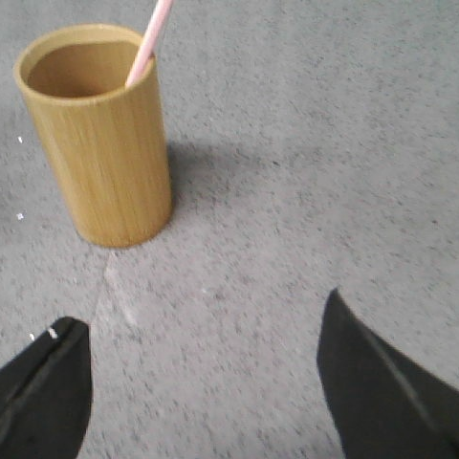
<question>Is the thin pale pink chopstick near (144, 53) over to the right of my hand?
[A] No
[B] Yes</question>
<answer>[A]</answer>
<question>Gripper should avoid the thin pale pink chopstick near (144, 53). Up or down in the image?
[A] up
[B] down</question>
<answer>[B]</answer>
